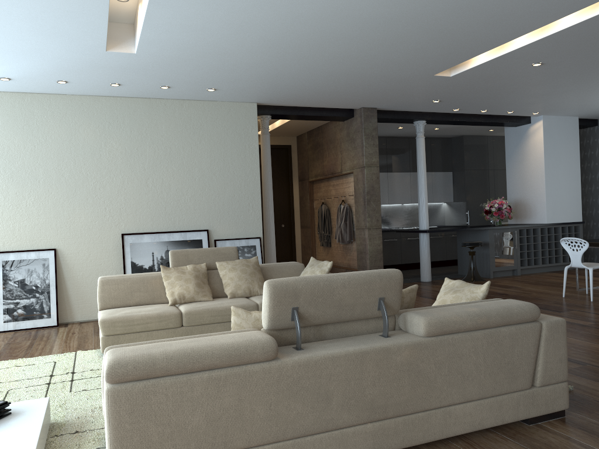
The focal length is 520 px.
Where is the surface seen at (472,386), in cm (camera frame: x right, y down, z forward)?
(94, 87, 280)

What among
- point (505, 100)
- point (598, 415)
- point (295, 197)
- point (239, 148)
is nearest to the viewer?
point (598, 415)

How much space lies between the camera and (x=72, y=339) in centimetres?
577

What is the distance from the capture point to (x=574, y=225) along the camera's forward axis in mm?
10184

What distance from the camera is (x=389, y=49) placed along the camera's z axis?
217 inches

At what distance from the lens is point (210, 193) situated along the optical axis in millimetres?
7483

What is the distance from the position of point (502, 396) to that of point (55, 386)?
10.7 feet

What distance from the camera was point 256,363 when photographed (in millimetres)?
2381

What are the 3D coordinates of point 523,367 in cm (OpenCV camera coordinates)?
(127, 81, 294)

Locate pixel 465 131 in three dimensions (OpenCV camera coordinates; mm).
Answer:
(3672, -2053, 11488)

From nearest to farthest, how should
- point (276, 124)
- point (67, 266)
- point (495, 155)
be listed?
1. point (67, 266)
2. point (276, 124)
3. point (495, 155)

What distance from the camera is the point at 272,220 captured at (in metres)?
8.27

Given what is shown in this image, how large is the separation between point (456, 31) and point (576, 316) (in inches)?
135

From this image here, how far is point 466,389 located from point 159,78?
5040 millimetres

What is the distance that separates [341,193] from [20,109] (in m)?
5.27

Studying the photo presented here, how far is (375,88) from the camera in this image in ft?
23.6

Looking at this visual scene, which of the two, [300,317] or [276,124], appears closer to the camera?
[300,317]

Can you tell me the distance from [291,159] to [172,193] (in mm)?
4212

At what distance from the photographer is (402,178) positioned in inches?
465

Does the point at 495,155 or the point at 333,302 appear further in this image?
the point at 495,155

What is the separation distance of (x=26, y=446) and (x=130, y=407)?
0.81 metres

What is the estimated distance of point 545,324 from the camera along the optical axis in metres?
3.00

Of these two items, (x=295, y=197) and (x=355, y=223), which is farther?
(x=295, y=197)
